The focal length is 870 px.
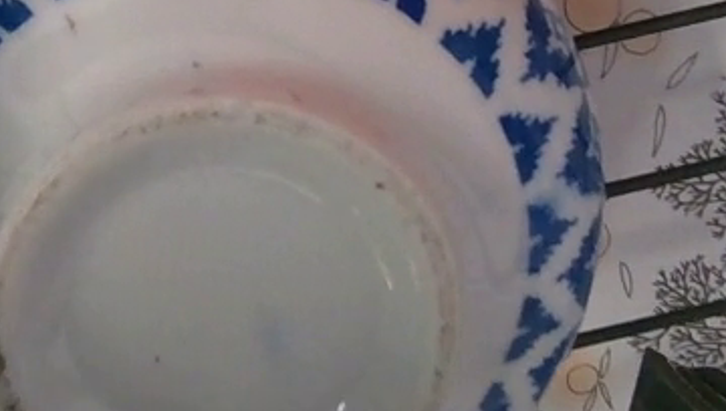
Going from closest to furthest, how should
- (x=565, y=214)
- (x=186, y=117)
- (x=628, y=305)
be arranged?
(x=186, y=117) → (x=565, y=214) → (x=628, y=305)

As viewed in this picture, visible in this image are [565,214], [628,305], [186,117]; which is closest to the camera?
[186,117]

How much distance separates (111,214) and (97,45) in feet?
0.059

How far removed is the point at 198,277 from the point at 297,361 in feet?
0.045

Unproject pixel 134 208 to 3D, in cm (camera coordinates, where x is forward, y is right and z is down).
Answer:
(8.5, -2.3, 0.0)

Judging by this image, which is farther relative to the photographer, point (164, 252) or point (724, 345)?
point (724, 345)

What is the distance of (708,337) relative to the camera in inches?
7.43

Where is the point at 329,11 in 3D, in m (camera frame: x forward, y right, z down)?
(0.091, -0.004, -0.021)

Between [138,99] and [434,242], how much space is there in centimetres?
3.3

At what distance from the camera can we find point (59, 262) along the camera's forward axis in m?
0.085

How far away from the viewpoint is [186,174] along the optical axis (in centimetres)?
8.4

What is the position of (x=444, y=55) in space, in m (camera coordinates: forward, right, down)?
(0.096, 0.009, -0.017)

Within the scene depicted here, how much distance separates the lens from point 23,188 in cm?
8.6

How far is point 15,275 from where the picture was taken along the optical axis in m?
0.084

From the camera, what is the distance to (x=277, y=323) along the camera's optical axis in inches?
3.58

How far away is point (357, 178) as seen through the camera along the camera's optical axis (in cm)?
8.5

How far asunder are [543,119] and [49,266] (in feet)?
0.191

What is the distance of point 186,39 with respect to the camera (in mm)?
87

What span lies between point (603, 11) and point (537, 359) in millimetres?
79

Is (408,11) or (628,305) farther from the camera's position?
(628,305)

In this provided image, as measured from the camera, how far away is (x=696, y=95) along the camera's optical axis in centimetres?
17.2
